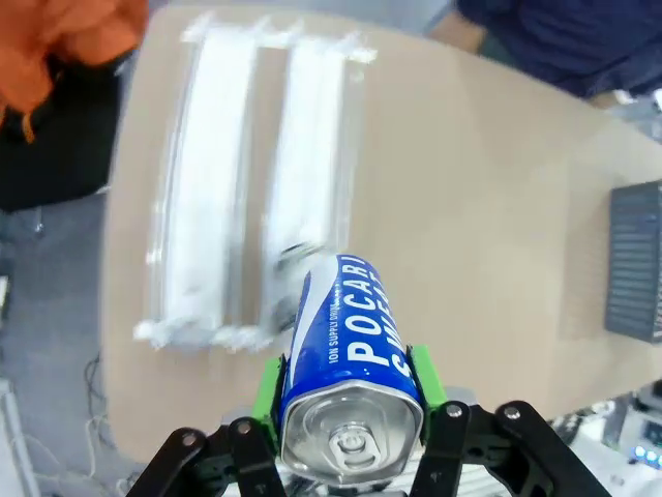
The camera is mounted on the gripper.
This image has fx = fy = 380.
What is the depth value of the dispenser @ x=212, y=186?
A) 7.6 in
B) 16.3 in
B
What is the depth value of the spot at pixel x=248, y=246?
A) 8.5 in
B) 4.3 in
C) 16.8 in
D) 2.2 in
C
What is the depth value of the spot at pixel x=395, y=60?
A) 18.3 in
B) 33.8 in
A
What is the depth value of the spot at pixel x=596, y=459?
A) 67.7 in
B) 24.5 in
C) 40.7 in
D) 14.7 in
B
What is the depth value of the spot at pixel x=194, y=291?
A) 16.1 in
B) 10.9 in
A
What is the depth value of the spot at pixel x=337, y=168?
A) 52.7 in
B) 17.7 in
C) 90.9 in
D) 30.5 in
B
